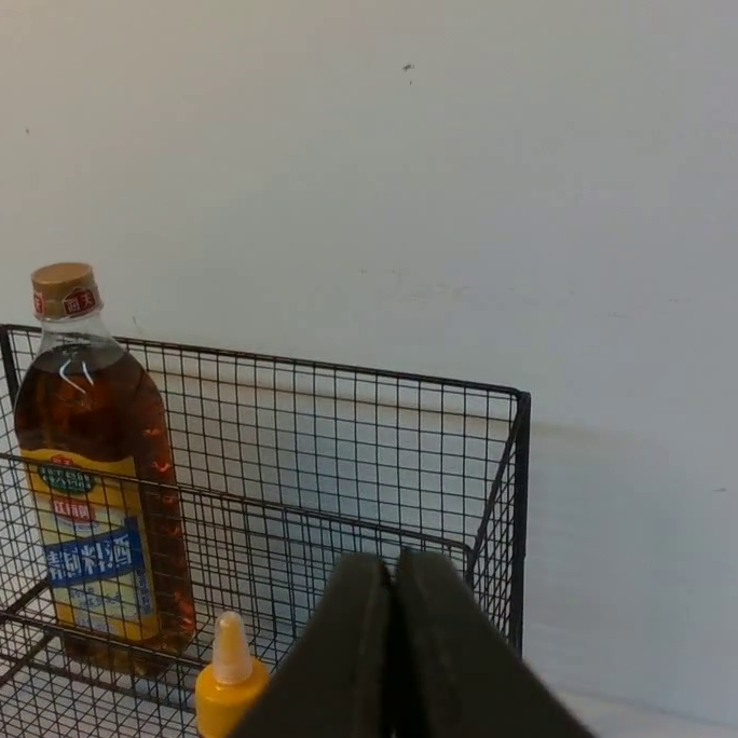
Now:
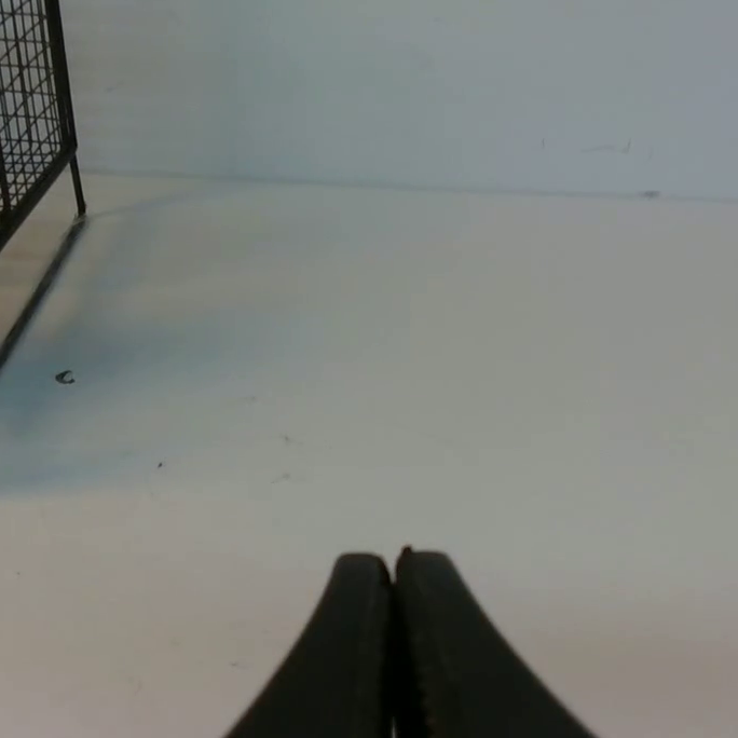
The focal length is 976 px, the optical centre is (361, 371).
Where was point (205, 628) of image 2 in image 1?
out of view
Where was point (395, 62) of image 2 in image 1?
out of view
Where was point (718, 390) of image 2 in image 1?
out of view
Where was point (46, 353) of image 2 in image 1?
out of view
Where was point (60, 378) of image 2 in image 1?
out of view
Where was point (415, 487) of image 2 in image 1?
out of view
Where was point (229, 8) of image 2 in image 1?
[682, 575]
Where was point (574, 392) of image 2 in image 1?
out of view
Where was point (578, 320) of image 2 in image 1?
out of view
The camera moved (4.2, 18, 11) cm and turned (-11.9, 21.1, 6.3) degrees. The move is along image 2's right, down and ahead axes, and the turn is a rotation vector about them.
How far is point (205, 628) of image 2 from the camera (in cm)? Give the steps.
Match in image 1: out of view, so can't triangulate
Depth by eye ≈ 31.3 cm
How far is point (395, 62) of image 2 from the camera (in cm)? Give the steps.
Match in image 1: out of view, so can't triangulate
Depth by eye ≈ 54.0 cm
